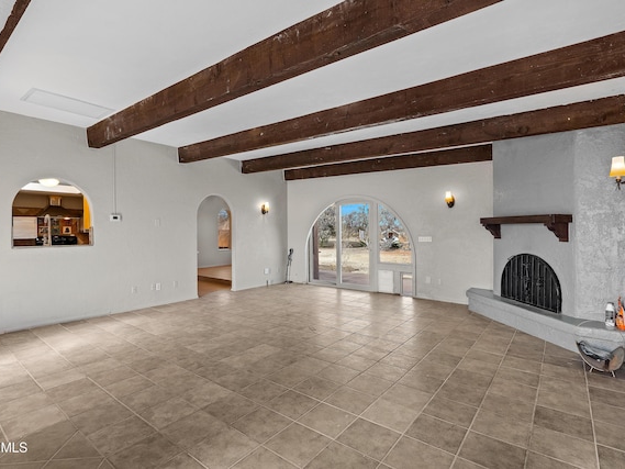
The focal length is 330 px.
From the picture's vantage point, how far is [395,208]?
7.42m

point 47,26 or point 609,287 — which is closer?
point 47,26

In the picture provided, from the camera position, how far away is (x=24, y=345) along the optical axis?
4.07 m

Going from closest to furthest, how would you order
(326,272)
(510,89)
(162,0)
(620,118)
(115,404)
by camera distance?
(162,0) → (115,404) → (510,89) → (620,118) → (326,272)

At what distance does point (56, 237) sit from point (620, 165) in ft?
27.0

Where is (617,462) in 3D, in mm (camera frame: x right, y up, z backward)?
(1943, -1457, -2177)

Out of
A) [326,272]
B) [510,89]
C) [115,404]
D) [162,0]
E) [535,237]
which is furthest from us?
[326,272]

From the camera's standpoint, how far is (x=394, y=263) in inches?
299

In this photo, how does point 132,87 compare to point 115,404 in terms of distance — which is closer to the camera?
point 115,404

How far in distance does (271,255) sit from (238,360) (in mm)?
5144

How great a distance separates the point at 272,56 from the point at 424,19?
1193 millimetres

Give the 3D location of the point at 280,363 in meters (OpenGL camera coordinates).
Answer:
(-0.36, -1.43, -3.65)

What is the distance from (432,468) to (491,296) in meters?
4.36

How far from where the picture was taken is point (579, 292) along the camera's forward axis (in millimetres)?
4314

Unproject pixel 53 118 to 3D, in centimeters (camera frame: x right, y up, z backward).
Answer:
(-383, 172, -470)

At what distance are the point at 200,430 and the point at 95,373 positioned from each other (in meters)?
1.66

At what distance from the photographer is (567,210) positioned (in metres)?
4.49

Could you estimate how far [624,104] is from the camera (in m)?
3.91

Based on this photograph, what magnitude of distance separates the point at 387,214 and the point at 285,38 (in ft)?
18.3

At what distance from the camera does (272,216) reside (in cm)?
878

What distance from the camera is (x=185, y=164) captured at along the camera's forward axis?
6.61 metres

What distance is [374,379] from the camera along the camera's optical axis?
3276 mm
